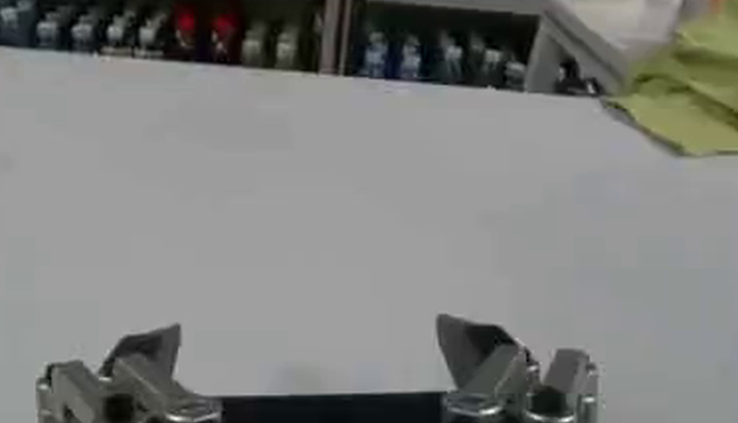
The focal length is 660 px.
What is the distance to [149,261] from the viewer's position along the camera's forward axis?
338mm

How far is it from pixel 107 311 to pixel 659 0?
103.5 cm

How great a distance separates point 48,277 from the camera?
0.315 m

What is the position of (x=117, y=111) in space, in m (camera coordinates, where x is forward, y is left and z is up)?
(0.486, 0.194, 0.077)

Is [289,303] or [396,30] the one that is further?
[396,30]

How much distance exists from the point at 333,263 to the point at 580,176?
0.228m

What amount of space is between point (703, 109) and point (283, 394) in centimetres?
53.1

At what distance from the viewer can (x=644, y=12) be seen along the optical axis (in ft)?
3.310

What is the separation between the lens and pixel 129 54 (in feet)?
4.309

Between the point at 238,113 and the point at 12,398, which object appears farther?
the point at 238,113

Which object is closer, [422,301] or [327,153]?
[422,301]

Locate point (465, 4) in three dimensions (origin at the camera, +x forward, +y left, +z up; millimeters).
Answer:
(1303, -186, 405)

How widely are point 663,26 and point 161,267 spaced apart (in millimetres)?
845

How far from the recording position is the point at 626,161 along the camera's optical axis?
0.534 m

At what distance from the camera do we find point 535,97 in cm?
62.6

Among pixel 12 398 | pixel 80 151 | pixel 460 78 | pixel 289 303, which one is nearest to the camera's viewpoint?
pixel 12 398

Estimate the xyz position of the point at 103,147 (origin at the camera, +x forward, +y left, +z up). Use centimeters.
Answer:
(43.7, 18.4, 4.5)

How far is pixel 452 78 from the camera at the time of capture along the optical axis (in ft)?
4.504

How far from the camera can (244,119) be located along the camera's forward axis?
0.504m

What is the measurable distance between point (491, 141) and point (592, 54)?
0.494 metres

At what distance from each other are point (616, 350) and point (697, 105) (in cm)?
40.1

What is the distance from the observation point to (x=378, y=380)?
0.294m

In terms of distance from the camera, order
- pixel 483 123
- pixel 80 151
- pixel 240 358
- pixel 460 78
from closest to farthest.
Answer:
pixel 240 358
pixel 80 151
pixel 483 123
pixel 460 78
